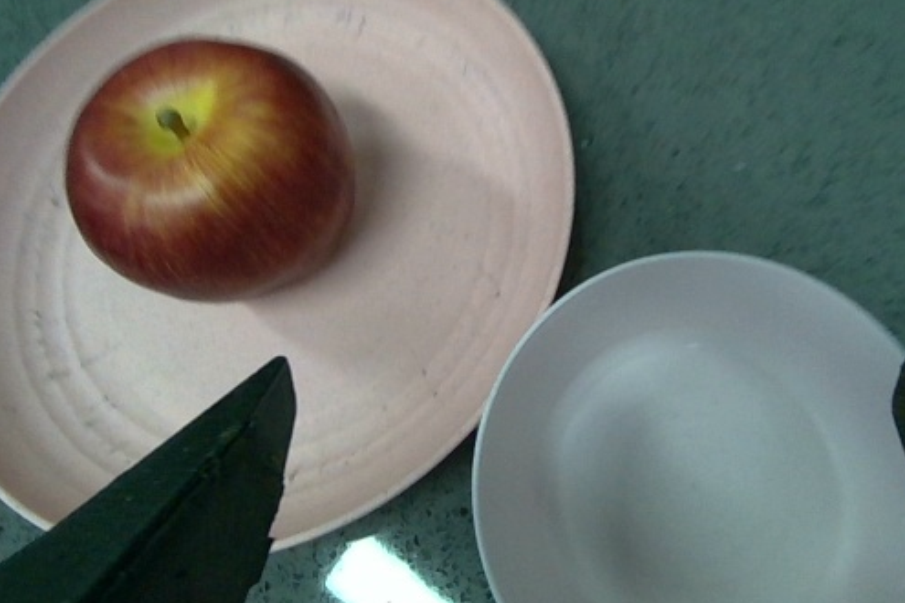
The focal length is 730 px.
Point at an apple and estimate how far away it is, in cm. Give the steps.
Location: (212, 178)
Edges: (209, 41), (209, 300)
Apparent span = 300 - 41 = 259 px
Actual span ≈ 7.4 cm
Distance from the camera = focal length * actual span / apparent span = 730 * 7.4 / 259 = 20.9 cm
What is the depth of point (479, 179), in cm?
26.7
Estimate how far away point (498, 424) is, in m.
0.20
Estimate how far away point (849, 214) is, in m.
0.25
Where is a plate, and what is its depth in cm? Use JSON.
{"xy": [70, 368], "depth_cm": 24.7}
